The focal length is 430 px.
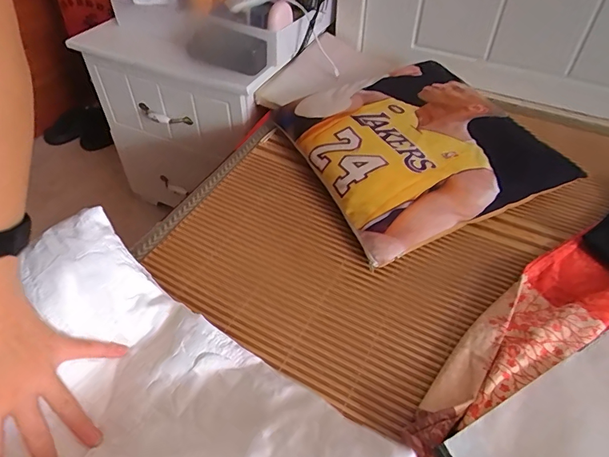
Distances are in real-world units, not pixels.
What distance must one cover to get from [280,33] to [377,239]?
1.600 ft

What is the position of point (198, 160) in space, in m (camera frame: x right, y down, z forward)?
(-0.247, -0.159, 0.998)

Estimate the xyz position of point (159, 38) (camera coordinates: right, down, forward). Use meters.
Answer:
(-0.297, -0.387, 0.872)

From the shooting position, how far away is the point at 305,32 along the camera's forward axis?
0.85 m

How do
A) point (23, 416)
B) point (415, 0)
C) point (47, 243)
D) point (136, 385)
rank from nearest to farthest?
point (23, 416)
point (136, 385)
point (47, 243)
point (415, 0)

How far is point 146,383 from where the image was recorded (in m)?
0.38

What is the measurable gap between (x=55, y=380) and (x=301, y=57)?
794mm

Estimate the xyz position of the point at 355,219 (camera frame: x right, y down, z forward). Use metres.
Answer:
(0.069, -0.013, 0.578)

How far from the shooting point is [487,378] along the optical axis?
16.92 inches

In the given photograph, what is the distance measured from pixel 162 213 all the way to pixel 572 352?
1.09 m

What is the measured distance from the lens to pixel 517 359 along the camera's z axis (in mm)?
442

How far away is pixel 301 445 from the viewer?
30.4cm

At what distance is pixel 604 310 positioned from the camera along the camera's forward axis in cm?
47.9

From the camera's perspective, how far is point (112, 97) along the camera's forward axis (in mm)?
989

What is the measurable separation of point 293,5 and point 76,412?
77.1 cm

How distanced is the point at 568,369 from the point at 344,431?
269mm

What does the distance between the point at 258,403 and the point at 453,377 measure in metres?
0.22

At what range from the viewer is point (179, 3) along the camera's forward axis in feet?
2.88

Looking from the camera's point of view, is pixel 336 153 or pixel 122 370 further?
pixel 336 153

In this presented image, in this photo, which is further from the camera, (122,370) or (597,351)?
(597,351)

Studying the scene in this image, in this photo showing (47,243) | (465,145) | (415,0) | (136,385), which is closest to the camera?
(136,385)

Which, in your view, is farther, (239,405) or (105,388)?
(105,388)

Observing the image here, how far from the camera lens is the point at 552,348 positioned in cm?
45.2
